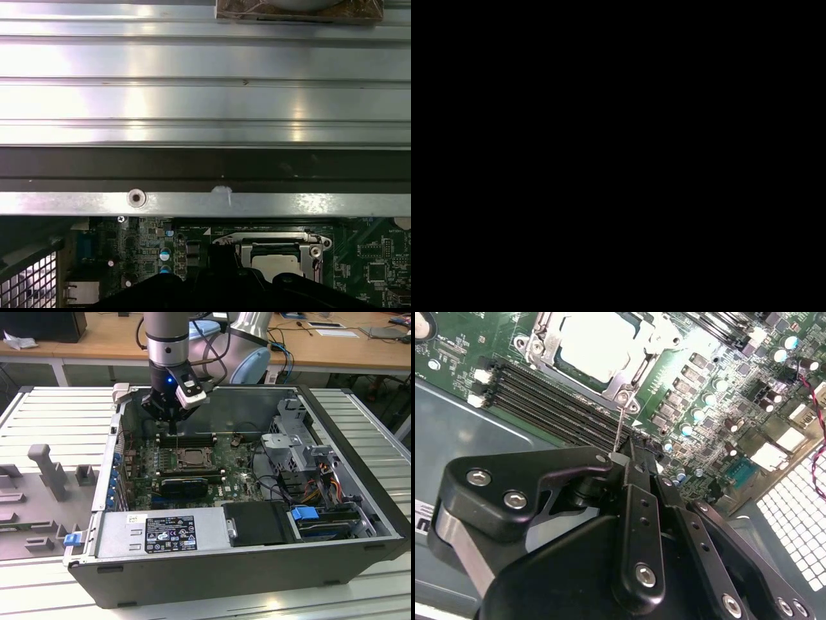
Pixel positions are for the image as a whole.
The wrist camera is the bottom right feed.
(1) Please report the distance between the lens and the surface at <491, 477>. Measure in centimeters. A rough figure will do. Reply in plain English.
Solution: The camera is separated from the surface at <491, 477> by 7 cm.
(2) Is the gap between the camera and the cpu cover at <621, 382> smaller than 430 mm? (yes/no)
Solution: yes
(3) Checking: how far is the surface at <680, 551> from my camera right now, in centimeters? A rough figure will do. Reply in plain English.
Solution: The surface at <680, 551> sits 9 cm from the camera.
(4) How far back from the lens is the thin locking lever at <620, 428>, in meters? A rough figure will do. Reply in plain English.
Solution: In this image, the depth of the thin locking lever at <620, 428> is roughly 0.21 m.
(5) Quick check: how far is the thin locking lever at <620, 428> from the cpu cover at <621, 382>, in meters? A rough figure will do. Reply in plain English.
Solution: From the thin locking lever at <620, 428> to the cpu cover at <621, 382> it is 0.04 m.
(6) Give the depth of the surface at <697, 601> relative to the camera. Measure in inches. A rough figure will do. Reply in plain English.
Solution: In this image, the depth of the surface at <697, 601> is roughly 3 in.
